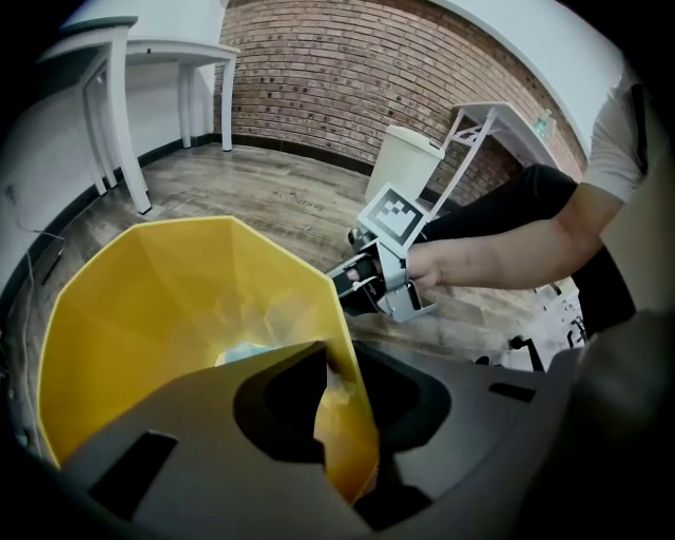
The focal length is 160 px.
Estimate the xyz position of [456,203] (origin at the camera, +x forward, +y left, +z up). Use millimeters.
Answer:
(1145, -1030, 543)

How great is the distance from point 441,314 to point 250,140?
1725mm

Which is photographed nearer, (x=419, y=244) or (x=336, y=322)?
(x=336, y=322)

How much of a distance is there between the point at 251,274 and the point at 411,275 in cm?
17.8

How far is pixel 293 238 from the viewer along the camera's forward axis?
51.6 cm

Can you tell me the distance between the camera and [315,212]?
64.4 cm

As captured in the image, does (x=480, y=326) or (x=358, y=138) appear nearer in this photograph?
(x=480, y=326)

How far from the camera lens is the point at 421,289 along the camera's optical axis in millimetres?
196

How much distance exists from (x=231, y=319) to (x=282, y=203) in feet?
1.937

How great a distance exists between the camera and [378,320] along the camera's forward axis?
40.9cm

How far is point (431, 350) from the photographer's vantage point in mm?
383

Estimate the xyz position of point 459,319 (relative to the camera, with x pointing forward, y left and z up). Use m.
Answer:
(0.481, -0.443, -0.196)

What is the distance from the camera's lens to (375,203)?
16.5 centimetres

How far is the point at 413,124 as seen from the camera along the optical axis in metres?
0.824

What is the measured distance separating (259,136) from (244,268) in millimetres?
1482

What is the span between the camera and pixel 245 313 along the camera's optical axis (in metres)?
0.155

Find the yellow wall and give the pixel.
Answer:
(158, 336)

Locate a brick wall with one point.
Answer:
(338, 75)
